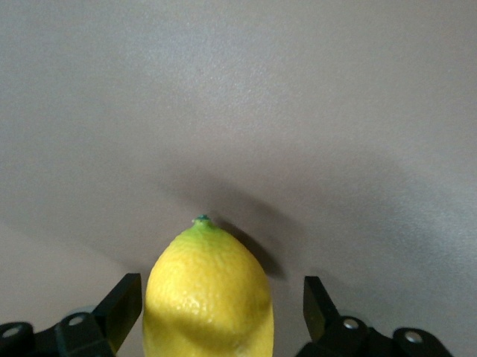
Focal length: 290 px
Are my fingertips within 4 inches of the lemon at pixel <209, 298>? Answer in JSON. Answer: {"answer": true}
